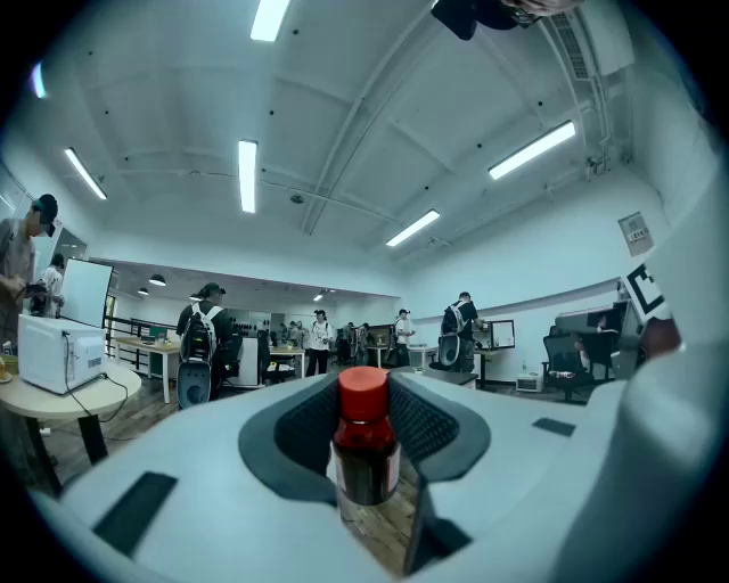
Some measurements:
What distance is pixel 426,227 from the camera at?
A: 2.22m
B: 3.56m
C: 9.18m
D: 5.72m
B
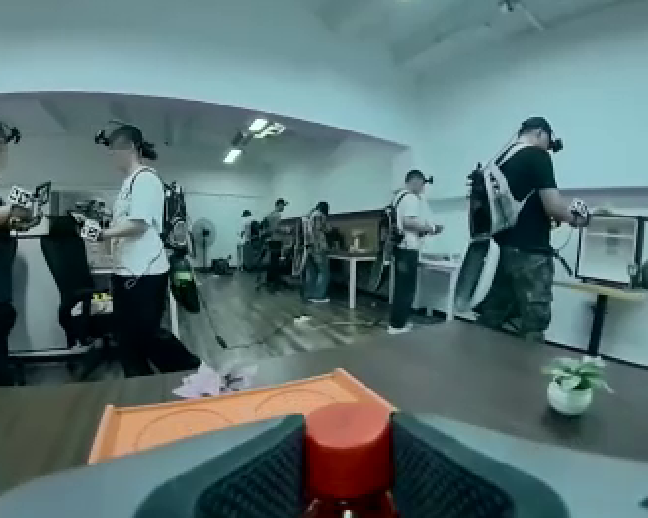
What distance is pixel 240,252 from the camera at?
A: 21.00m
B: 3.07m
C: 11.07m
D: 5.83m
D
